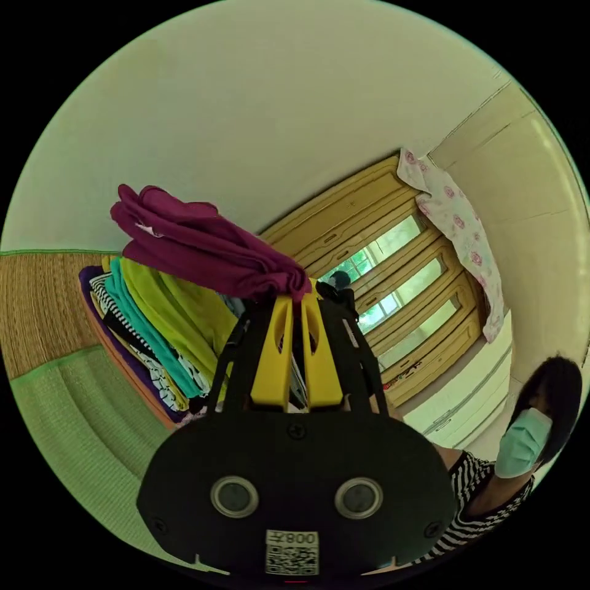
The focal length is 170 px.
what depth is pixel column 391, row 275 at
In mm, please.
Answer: 1115 mm
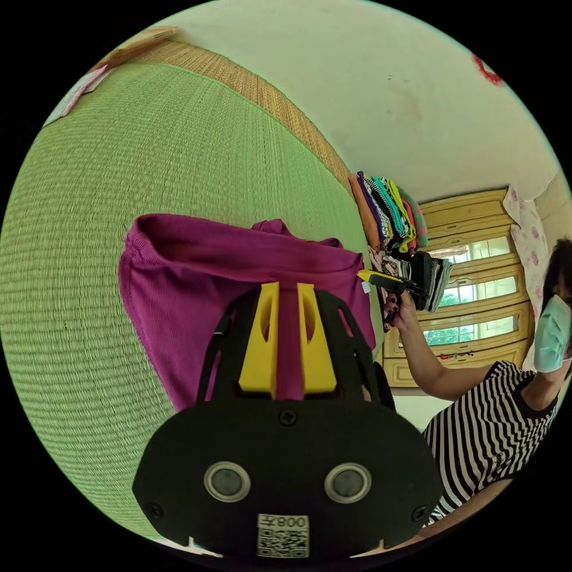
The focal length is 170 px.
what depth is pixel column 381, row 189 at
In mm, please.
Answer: 928 mm
